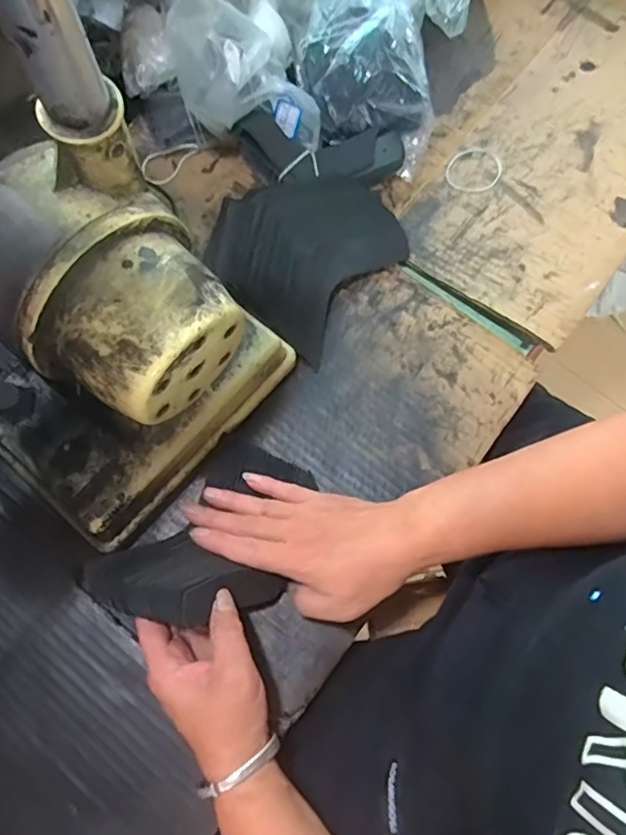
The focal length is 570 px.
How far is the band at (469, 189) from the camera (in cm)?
56.7
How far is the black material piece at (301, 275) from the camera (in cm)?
51.7
